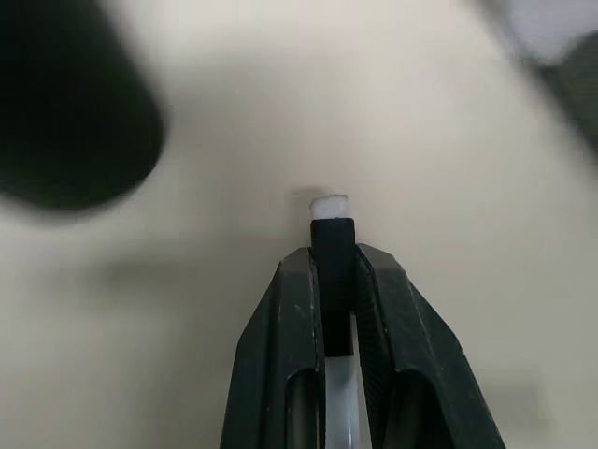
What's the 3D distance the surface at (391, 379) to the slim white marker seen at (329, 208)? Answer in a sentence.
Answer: A straight line from the surface at (391, 379) to the slim white marker seen at (329, 208) would be 0.048 m long.
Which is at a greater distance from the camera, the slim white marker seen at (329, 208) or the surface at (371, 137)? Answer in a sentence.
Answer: Of the pair the slim white marker seen at (329, 208) and the surface at (371, 137), the one farther out is the surface at (371, 137).
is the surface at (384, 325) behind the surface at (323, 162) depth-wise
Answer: No.
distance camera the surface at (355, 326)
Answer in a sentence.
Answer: Seen from the camera, the surface at (355, 326) lies at a depth of 0.091 m.
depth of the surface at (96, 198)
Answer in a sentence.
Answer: The range from the camera to the surface at (96, 198) is 0.116 m.
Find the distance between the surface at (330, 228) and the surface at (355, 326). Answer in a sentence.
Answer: The direct distance between the surface at (330, 228) and the surface at (355, 326) works out to 0.025 m.
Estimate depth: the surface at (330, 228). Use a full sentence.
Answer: The distance from the camera to the surface at (330, 228) comes out to 0.092 m.
